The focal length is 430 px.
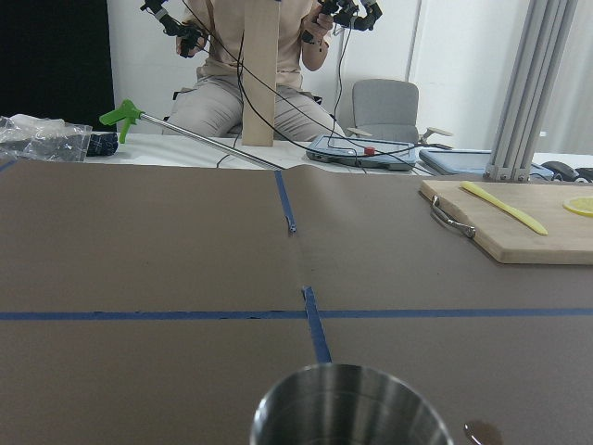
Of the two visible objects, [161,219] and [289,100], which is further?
[289,100]

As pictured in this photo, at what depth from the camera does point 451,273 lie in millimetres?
424

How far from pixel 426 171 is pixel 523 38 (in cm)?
46.9

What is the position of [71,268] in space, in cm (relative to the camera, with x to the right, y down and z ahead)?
(-20.1, 3.9, 38.4)

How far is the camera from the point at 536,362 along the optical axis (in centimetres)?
30.8

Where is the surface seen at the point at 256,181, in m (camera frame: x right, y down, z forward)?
(-0.062, -0.066, 0.651)

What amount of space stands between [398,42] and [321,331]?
2.529 meters

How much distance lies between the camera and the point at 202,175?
2.152 ft

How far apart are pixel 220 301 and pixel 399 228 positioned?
0.257m

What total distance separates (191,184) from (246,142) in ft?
2.272

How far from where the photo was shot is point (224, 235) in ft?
1.537

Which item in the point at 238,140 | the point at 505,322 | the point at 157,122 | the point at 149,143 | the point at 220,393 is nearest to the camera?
the point at 220,393

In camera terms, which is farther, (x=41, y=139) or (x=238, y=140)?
(x=238, y=140)

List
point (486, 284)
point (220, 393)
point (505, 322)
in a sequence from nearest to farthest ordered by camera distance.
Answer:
point (220, 393) < point (505, 322) < point (486, 284)

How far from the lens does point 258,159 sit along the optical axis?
99.6 cm

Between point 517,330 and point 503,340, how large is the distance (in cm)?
2.3

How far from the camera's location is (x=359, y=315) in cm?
34.7

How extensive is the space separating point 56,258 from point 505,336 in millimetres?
393

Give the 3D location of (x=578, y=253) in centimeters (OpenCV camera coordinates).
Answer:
(29.9, 3.0, 45.6)

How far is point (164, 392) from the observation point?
0.260 m

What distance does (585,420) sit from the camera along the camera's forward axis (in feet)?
0.858

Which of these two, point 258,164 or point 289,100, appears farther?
point 289,100

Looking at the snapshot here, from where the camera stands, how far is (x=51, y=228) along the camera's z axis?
0.453m
